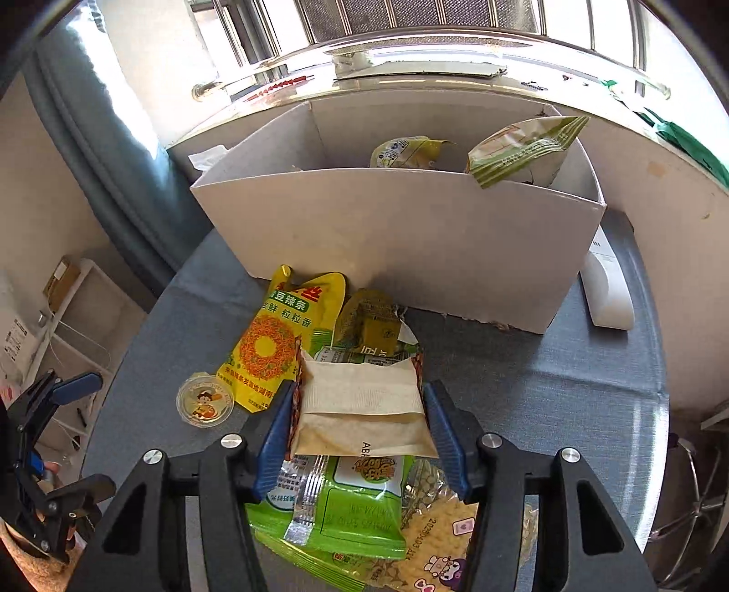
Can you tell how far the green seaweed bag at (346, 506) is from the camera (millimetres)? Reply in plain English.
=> 101 mm.
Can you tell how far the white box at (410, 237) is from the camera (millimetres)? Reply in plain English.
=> 157 mm.
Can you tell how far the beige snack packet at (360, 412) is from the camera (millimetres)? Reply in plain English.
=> 100 mm.
